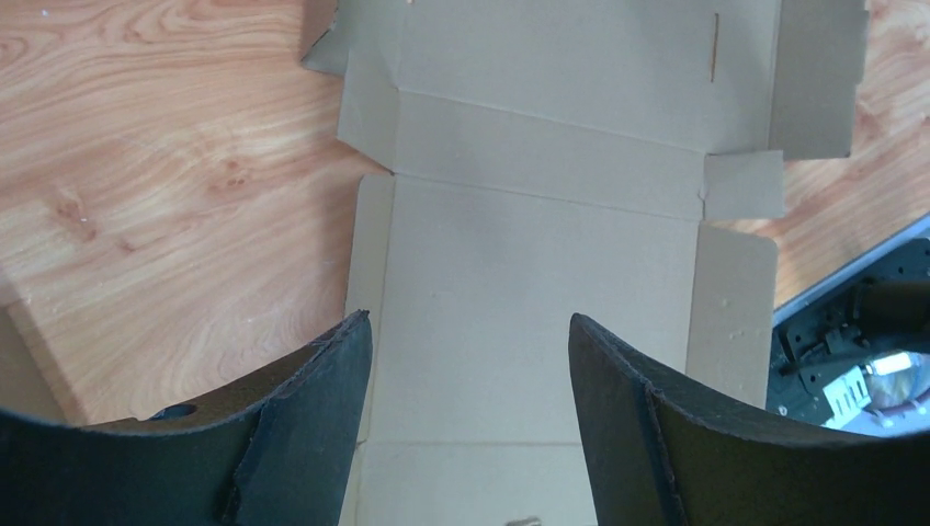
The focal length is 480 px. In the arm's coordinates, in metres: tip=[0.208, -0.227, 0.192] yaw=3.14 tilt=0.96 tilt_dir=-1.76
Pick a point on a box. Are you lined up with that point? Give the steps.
Box: at (579, 126)
Spot straight below the gripper: (400, 304)
Error right in the image ≈ 0.134 m
Error up in the image ≈ 0.137 m
Image right, in the arm's axes = (cos(yaw), sin(yaw)) = (cos(3.14), sin(3.14)) = (-1.000, 0.002)
Image up, in the arm's axes = (-sin(yaw), cos(yaw)) = (-0.002, -1.000)
Move = error right × image right + error up × image up = 0.134 × (-1.000, 0.002) + 0.137 × (-0.002, -1.000) = (-0.134, -0.137) m
Goal = tip + move = (0.208, -0.227) + (-0.134, -0.137) = (0.074, -0.364) m
Length of the move = √((-0.134)² + (-0.137)²) = 0.192 m
Lined up (within 0.02 m)? 0.192 ≥ 0.02, so no
